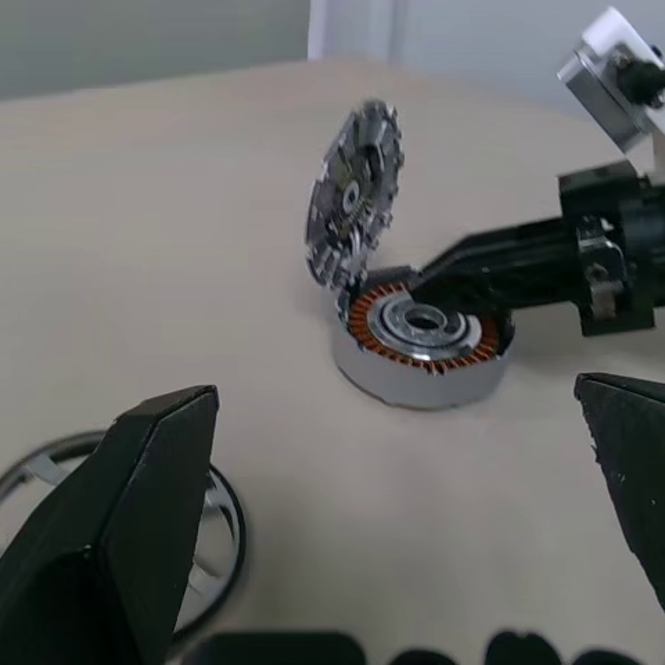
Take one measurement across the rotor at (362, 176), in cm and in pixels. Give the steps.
Physical size ≈ 8.4 cm
Opposite edges: (320, 285), (390, 107)
Size in pixels = √((390 − 320)² + (285 − 107)²) = 191 px
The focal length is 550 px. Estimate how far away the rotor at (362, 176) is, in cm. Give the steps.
Depth = focal length × physical size ÷ size in pixels = 550 × 8.4 ÷ 191 = 24.2 cm
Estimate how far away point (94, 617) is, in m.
0.061
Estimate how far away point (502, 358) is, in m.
0.245
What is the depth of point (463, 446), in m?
0.226
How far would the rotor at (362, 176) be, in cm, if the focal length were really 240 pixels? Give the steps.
Depth = focal length × physical size ÷ size in pixels = 240 × 8.4 ÷ 191 = 10.6 cm
